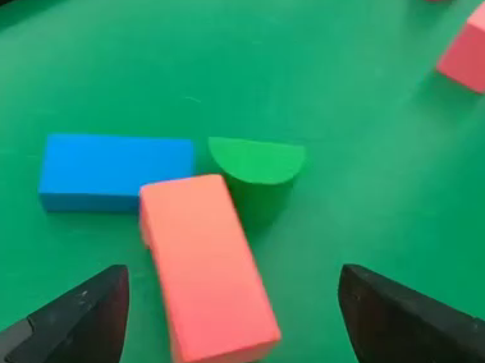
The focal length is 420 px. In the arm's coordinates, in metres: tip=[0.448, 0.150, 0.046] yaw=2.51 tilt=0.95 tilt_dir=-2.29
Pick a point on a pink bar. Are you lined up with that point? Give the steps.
Pink bar: pixel (206, 271)
Going straight down, the gripper lands at: (221, 314)
Offset right in the image ≈ -0.004 m
Offset up in the image ≈ 0.013 m
Image right, in the arm's axes = (cos(yaw), sin(yaw)) = (cos(2.51), sin(2.51)) = (-0.807, 0.590)
Image up, in the arm's axes = (-sin(yaw), cos(yaw)) = (-0.590, -0.807)
Move = offset right × image right + offset up × image up = -0.004 × (-0.807, 0.590) + 0.013 × (-0.590, -0.807) = (-0.004, -0.013) m
Goal = tip + move = (0.448, 0.150) + (-0.004, -0.013) = (0.444, 0.137) m
Length of the move = √((-0.004)² + (-0.013)²) = 0.014 m
Lined up (within 0.02 m)? 0.014 < 0.02, so yes
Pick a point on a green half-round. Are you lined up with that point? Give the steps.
Green half-round: pixel (257, 165)
Going straight down, the gripper lands at: (221, 314)
Offset right in the image ≈ 0.015 m
Offset up in the image ≈ 0.057 m
Image right, in the arm's axes = (cos(yaw), sin(yaw)) = (cos(2.51), sin(2.51)) = (-0.807, 0.590)
Image up, in the arm's axes = (-sin(yaw), cos(yaw)) = (-0.590, -0.807)
Move = offset right × image right + offset up × image up = 0.015 × (-0.807, 0.590) + 0.057 × (-0.590, -0.807) = (-0.046, -0.037) m
Goal = tip + move = (0.448, 0.150) + (-0.046, -0.037) = (0.402, 0.113) m
Length of the move = √((-0.046)² + (-0.037)²) = 0.059 m
Lined up (within 0.02 m)? 0.059 ≥ 0.02, so no
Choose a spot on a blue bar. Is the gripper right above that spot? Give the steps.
Blue bar: pixel (111, 171)
Going straight down, the gripper lands at: (221, 314)
Offset right in the image ≈ -0.040 m
Offset up in the image ≈ 0.063 m
Image right, in the arm's axes = (cos(yaw), sin(yaw)) = (cos(2.51), sin(2.51)) = (-0.807, 0.590)
Image up, in the arm's axes = (-sin(yaw), cos(yaw)) = (-0.590, -0.807)
Move = offset right × image right + offset up × image up = -0.040 × (-0.807, 0.590) + 0.063 × (-0.590, -0.807) = (-0.005, -0.074) m
Goal = tip + move = (0.448, 0.150) + (-0.005, -0.074) = (0.443, 0.076) m
Length of the move = √((-0.005)² + (-0.074)²) = 0.074 m
Lined up (within 0.02 m)? 0.074 ≥ 0.02, so no
